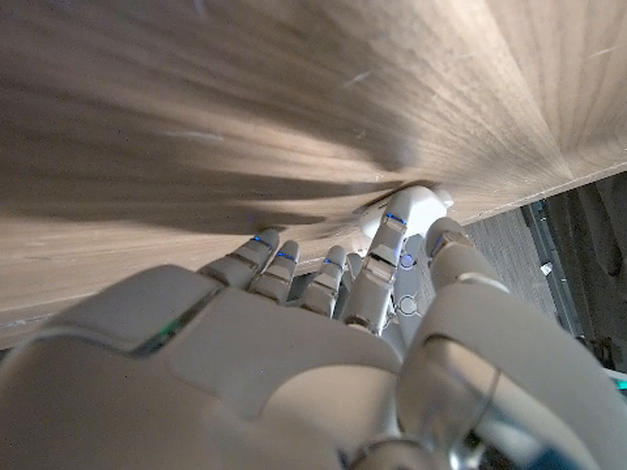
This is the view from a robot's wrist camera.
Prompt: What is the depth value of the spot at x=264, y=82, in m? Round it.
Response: Somewhere near 0.07 metres.

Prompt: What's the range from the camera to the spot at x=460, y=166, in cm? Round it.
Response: 18 centimetres or so.

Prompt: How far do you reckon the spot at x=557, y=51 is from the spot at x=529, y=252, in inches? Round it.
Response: 86 inches

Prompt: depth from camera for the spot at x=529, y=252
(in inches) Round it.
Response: The depth is 71 inches.

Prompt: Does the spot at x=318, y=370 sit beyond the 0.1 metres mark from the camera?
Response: nope

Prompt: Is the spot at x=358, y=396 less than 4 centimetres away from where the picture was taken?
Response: nope

